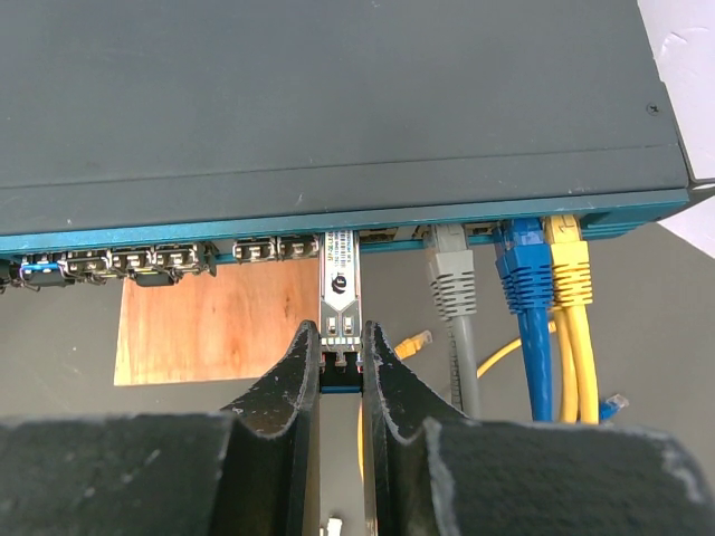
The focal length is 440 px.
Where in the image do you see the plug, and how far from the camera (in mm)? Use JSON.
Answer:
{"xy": [340, 294], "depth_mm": 137}

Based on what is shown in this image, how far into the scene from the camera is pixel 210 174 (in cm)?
14.2

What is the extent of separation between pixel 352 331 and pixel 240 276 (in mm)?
318

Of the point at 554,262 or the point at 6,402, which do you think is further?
the point at 6,402

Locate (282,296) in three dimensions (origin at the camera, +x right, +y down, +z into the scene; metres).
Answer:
(-0.073, 0.024, 0.426)

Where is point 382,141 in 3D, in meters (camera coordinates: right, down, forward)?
(0.008, -0.044, 0.147)

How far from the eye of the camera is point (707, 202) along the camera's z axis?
460 millimetres

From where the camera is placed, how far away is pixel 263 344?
1.353 feet

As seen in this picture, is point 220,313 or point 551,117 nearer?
point 551,117

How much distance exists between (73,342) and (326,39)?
409 mm

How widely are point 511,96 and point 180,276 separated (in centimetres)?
13.6

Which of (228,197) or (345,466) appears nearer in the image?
(228,197)

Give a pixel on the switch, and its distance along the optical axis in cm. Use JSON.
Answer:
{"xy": [335, 101], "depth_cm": 14.9}

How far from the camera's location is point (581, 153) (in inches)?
5.85

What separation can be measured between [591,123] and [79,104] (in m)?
0.175

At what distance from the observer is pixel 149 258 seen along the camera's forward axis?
143 millimetres

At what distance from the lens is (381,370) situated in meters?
0.099

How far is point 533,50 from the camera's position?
0.158 metres

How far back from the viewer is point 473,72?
0.154 metres
